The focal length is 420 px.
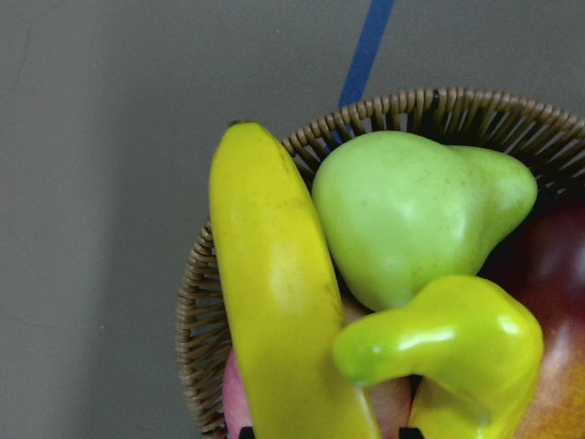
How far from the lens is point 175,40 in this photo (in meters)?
0.210

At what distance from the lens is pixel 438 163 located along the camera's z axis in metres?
0.143

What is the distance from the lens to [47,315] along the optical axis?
0.848 feet

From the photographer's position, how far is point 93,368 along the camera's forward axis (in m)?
0.264

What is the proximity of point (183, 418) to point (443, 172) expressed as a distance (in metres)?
0.222

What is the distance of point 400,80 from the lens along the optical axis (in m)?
0.201

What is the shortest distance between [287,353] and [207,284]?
84mm

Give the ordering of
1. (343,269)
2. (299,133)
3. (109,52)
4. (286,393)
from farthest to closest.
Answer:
(109,52), (299,133), (343,269), (286,393)

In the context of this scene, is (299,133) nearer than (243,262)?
No

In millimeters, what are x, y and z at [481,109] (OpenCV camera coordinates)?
(73, -42, 164)

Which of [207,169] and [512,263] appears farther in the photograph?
[207,169]

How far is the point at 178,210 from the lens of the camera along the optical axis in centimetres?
23.2

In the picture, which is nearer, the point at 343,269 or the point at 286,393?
the point at 286,393

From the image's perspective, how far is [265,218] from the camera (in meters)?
0.134

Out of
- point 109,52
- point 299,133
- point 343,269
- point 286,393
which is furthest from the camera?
point 109,52

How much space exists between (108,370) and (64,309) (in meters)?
0.047

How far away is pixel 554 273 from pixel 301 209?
0.099 meters

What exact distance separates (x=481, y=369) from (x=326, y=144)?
0.105 metres

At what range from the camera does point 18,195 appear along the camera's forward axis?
242 millimetres

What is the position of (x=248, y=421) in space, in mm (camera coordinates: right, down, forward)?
(-17, 77, 159)

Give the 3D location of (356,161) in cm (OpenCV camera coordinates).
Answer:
(2.2, -2.0, 14.8)

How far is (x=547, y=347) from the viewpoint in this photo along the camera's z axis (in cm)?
15.4

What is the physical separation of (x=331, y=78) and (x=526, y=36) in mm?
90
